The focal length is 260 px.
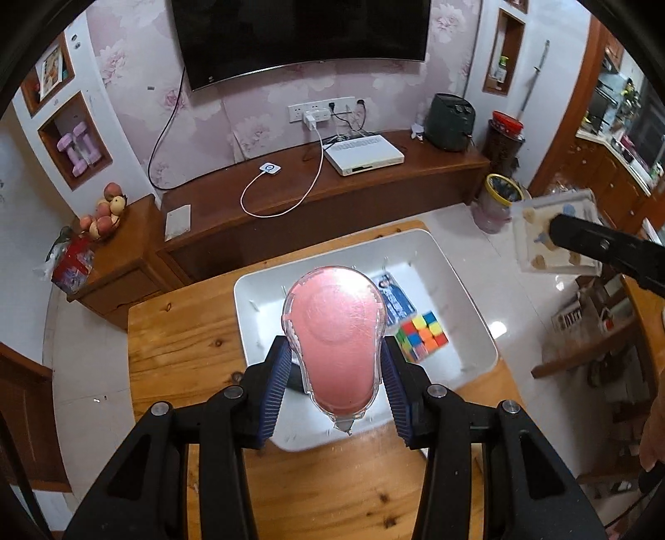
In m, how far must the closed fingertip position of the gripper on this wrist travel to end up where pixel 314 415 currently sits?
0.246

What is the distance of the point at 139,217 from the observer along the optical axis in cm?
79.2

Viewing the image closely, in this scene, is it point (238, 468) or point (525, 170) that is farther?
point (525, 170)

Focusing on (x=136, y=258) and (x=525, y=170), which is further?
(x=525, y=170)

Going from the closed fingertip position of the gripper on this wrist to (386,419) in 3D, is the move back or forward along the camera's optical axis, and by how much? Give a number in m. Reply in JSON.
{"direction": "forward", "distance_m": 0.116}

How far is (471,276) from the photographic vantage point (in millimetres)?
1177

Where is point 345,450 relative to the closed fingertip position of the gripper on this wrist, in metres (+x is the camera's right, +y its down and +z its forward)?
(0.017, 0.203, 0.165)

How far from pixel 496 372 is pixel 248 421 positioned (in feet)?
1.369

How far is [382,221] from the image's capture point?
1297 mm

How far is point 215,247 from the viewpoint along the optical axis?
0.981 meters

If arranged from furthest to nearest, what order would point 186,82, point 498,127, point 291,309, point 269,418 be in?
point 498,127 > point 186,82 > point 291,309 > point 269,418

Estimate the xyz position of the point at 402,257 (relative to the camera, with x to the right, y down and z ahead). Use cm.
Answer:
(11.8, -3.6, 42.8)

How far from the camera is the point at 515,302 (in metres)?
1.091

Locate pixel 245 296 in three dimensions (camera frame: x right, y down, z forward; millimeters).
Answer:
(-129, 27, 356)

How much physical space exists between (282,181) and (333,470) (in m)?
1.002

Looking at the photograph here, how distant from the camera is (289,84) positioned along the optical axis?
33.34 inches

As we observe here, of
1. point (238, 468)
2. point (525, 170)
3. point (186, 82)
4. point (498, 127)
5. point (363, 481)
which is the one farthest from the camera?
point (525, 170)

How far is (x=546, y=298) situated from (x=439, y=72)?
1.398m

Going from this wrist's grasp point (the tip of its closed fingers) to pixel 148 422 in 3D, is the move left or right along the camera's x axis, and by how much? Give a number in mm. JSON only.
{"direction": "left", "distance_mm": 57}

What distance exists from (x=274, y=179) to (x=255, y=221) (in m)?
0.213

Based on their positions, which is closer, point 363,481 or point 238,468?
point 238,468

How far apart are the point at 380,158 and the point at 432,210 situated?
0.552 m

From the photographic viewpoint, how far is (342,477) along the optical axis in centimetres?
27.3

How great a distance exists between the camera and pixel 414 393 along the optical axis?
3.05 inches

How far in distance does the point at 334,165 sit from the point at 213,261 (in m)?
0.676

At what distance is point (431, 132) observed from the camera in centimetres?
112.9

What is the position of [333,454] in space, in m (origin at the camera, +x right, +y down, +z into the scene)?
(0.000, 0.242, 0.292)
